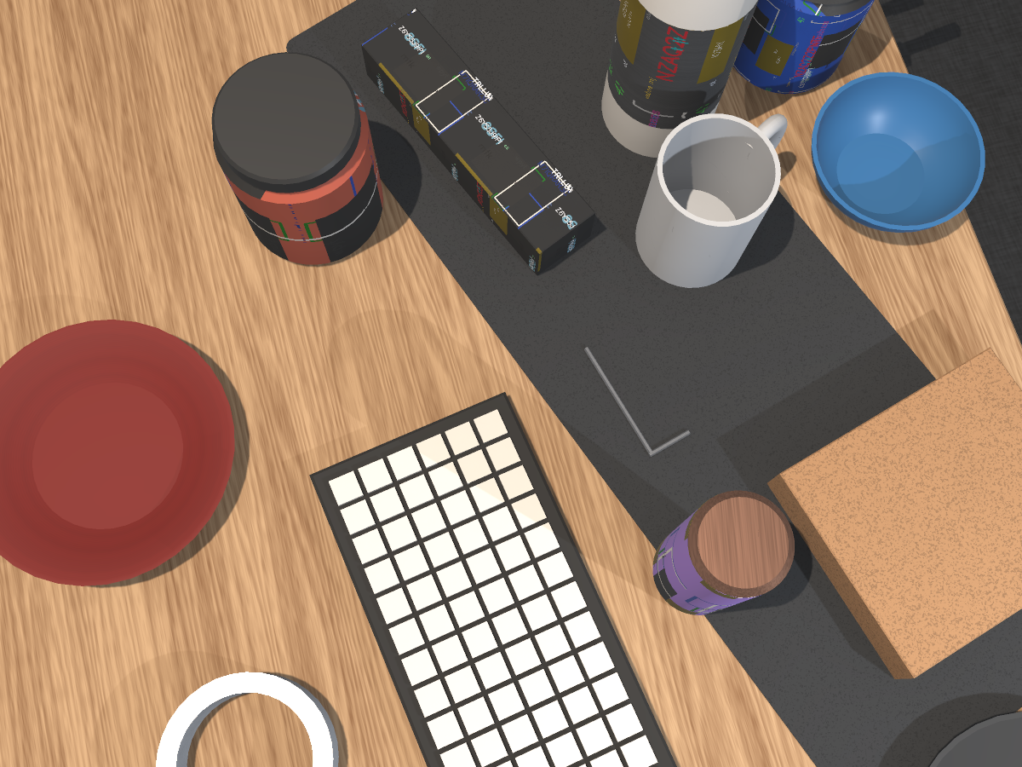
Range to the can located at x=724, y=554?
Options: 0.552 metres | 0.850 metres
=> 0.552 metres
How far is the mug located at x=711, y=187 from the box located at x=478, y=141?
Options: 0.083 metres | 0.156 metres | 0.292 metres | 0.548 metres
=> 0.156 metres
The plate located at x=108, y=452 is how far from the camera?
Options: 1.176 metres | 0.408 metres | 0.693 metres
=> 0.693 metres
